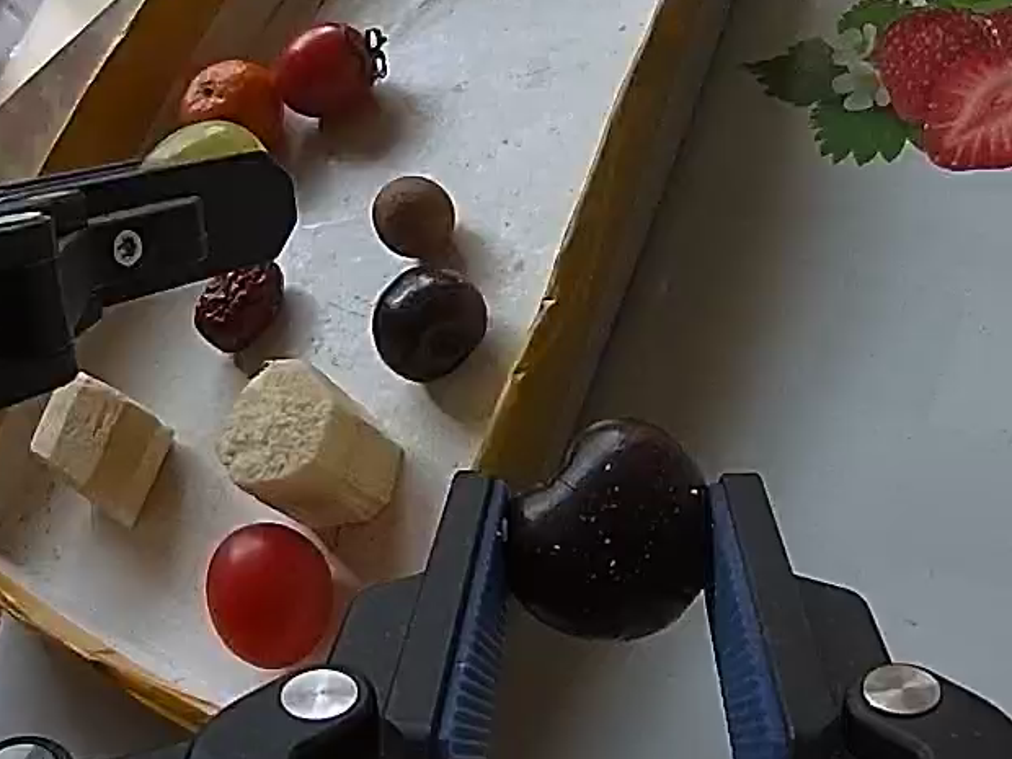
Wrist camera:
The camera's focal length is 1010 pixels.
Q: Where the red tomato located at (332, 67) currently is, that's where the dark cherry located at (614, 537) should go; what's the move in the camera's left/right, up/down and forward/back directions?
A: left: 8.4cm, up: 8.7cm, forward: 18.8cm
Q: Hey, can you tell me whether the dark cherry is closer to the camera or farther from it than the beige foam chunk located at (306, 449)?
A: closer
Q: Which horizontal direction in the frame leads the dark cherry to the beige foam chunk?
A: left
